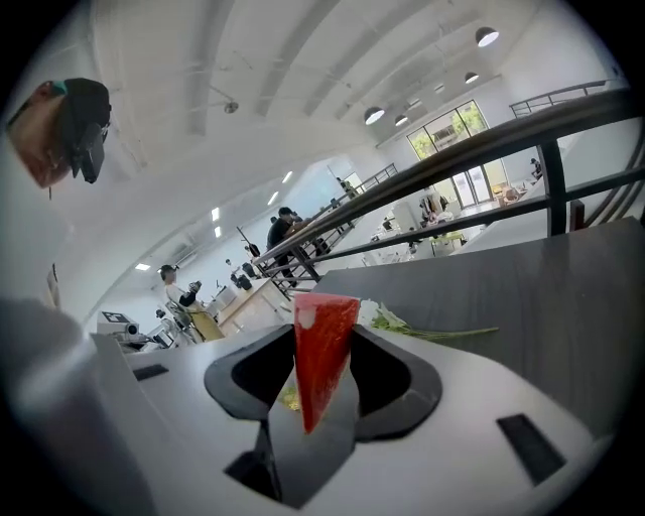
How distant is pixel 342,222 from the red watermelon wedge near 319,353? 66.9 cm
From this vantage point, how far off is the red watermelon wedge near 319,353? 7.9 cm
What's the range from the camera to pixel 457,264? 33.8 cm
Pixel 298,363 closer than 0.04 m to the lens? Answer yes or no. No
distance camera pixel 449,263 35.8 cm
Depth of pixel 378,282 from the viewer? 50.3 cm
